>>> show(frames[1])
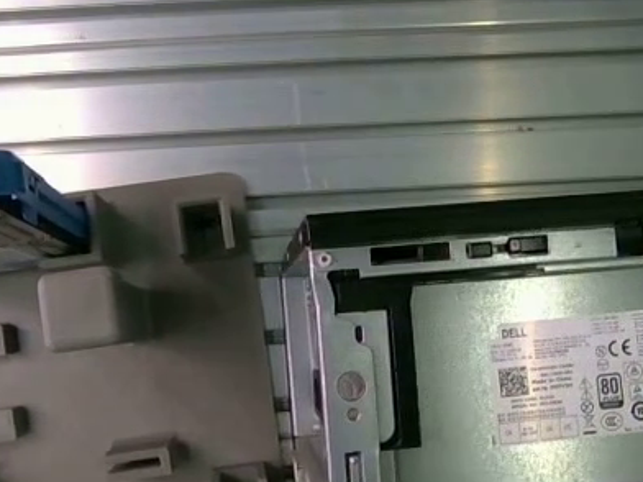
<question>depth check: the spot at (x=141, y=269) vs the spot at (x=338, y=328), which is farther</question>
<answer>the spot at (x=141, y=269)</answer>
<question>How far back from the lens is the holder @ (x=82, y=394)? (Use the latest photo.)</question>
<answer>approximately 35 cm</answer>
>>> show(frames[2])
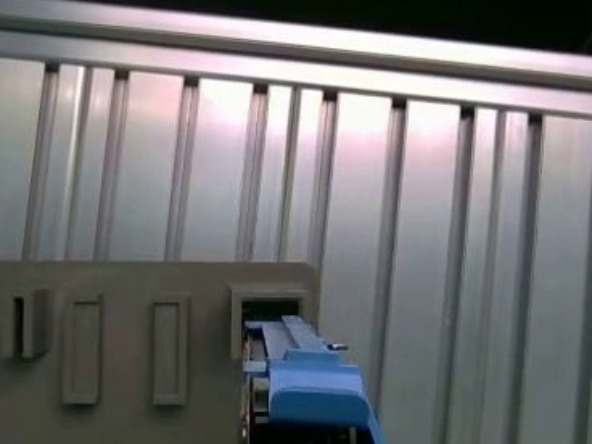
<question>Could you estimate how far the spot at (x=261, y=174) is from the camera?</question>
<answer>approximately 36 cm</answer>
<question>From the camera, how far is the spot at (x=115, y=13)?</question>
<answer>approximately 36 cm</answer>
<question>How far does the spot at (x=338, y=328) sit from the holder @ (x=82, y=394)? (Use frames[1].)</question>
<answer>approximately 21 cm</answer>
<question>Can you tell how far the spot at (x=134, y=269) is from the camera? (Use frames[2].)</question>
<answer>approximately 34 cm</answer>
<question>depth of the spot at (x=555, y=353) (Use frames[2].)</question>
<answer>approximately 37 cm</answer>
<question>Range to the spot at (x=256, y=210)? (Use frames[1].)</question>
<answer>approximately 39 cm</answer>
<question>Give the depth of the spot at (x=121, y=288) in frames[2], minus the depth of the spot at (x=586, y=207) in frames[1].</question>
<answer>11 cm</answer>
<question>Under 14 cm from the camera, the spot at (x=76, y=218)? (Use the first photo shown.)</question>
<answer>no</answer>
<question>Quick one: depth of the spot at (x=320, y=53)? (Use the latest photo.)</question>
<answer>approximately 37 cm</answer>
